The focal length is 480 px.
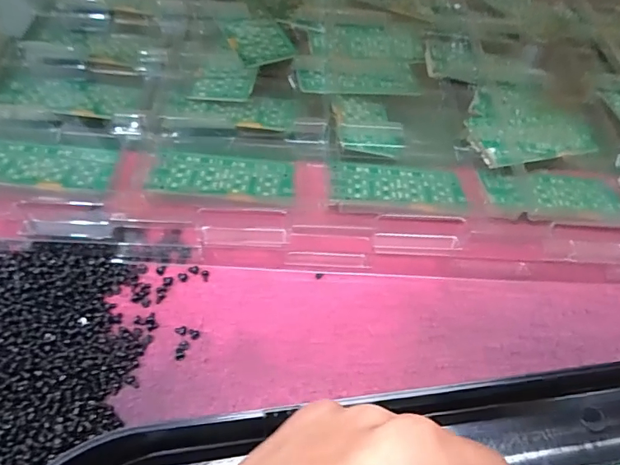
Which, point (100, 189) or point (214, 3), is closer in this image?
point (100, 189)

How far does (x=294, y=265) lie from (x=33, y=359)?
0.14 meters

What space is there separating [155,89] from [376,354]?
0.836ft

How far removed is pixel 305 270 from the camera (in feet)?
0.96

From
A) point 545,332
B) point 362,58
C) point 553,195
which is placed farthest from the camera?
point 362,58

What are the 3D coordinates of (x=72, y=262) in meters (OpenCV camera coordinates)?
(-0.136, 0.018, 0.275)

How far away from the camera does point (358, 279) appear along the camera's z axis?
11.46 inches

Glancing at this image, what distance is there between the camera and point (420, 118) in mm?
378

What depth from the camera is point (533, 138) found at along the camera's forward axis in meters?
0.35

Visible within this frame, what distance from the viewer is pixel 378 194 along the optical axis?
312 millimetres

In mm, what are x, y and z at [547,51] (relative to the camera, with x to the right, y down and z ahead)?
(208, -158, 420)

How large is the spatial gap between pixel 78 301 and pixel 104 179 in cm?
8.4

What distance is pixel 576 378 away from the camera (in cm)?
25.6

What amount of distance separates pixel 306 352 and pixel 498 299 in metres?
0.12

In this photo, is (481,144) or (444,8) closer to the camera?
(481,144)

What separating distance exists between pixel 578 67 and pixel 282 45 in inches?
9.92

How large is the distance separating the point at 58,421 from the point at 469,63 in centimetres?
38.0

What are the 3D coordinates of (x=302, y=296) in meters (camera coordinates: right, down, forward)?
(-0.004, 0.038, 0.281)

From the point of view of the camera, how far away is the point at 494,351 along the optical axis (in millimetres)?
271

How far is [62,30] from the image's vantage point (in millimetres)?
395

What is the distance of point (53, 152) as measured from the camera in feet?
1.05

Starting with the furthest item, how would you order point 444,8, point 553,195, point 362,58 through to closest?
point 444,8, point 362,58, point 553,195
